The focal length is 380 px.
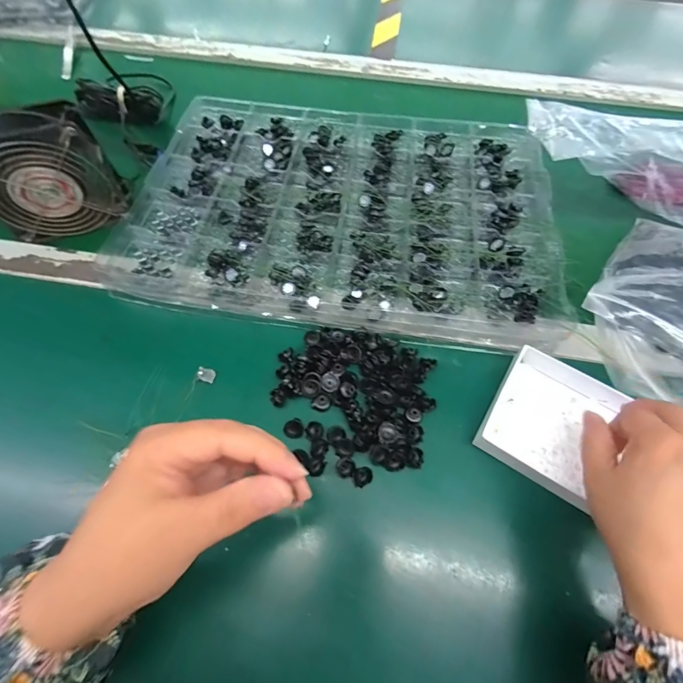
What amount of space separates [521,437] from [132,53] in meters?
0.79

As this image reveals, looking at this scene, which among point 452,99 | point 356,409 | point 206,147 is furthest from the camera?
point 452,99

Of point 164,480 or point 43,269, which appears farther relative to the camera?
point 43,269

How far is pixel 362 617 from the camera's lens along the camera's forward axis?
0.42 metres

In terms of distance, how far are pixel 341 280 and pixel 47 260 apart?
314 mm

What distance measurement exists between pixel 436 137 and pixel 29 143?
0.43m

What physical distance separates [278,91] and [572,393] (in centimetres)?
61.8

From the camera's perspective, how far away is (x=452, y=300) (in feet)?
1.22

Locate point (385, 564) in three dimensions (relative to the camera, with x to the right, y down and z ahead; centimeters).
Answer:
(5.0, 25.6, 43.9)

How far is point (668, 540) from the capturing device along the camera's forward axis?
0.664ft

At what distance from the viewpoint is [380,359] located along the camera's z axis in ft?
1.13

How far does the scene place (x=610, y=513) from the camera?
0.747 ft

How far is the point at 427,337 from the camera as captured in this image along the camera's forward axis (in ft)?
1.21

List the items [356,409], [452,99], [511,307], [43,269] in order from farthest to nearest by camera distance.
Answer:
[452,99]
[43,269]
[511,307]
[356,409]

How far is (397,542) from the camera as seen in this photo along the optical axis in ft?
1.45

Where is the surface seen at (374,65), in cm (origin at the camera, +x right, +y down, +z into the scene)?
(5.2, -43.7, 60.4)

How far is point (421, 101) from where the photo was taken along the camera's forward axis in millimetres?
607

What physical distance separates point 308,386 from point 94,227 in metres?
0.33

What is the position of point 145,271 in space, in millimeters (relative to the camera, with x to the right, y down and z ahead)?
(-194, -69, 378)

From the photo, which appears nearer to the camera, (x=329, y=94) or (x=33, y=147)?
(x=33, y=147)

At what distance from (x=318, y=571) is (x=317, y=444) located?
23.7cm

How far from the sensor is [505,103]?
58.3cm

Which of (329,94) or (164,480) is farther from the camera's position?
(329,94)
